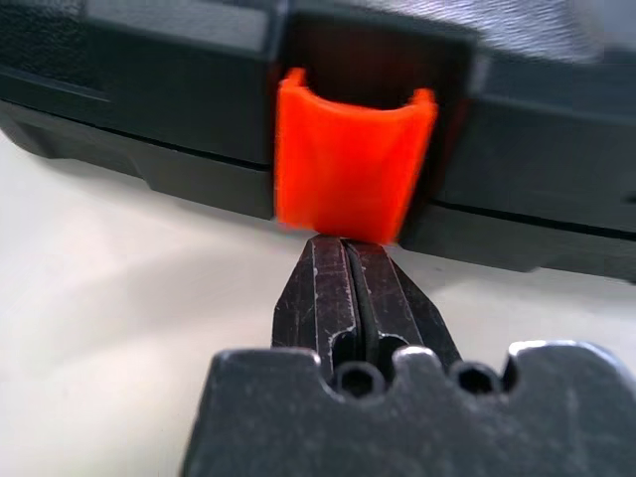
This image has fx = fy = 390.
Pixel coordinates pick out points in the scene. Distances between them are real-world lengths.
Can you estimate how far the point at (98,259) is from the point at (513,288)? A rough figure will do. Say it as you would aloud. twelve centimetres
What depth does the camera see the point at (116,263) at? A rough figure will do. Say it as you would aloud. twelve centimetres
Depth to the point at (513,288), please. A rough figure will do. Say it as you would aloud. eleven centimetres
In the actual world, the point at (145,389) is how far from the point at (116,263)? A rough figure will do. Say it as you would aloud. four centimetres
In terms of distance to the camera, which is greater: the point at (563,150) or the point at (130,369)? the point at (130,369)
